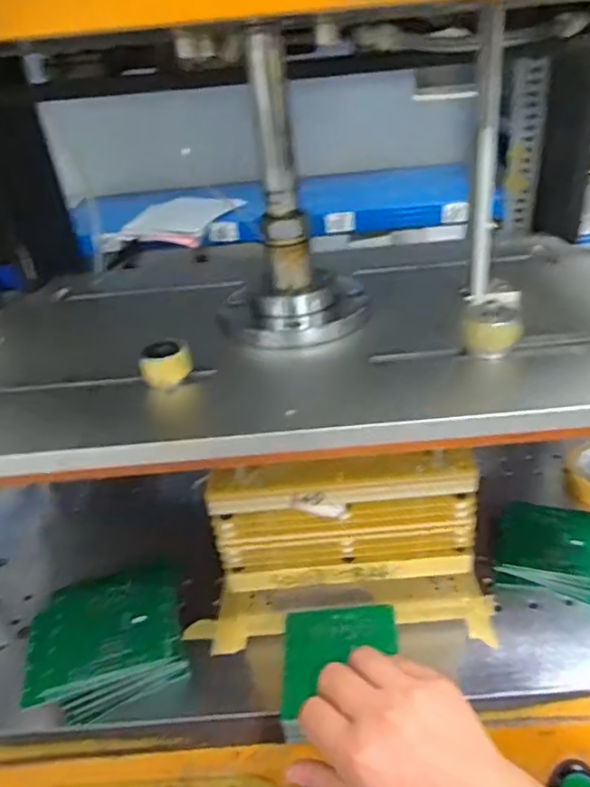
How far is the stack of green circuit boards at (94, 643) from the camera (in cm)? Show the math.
Opposite edges: (23, 666), (189, 667)
True size ≈ 12.8 cm
Size in the image = √((189 − 23)² + (667 − 666)²) = 166 px
Focal length ≈ 570 px
Depth = focal length × true size ÷ size in the image = 570 × 12.8 ÷ 166 = 44.0 cm
